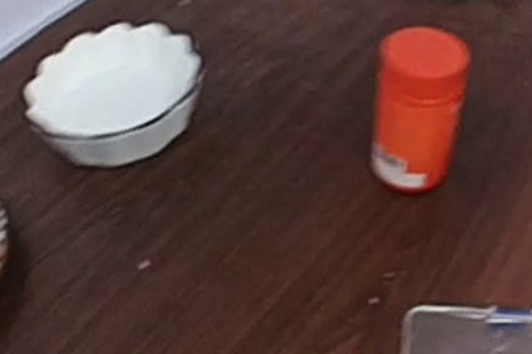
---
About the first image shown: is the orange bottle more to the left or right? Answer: right
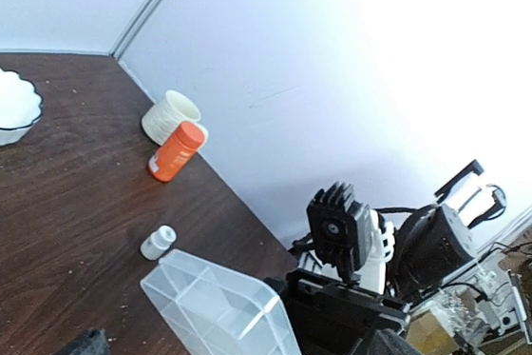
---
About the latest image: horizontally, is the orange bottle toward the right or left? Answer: left
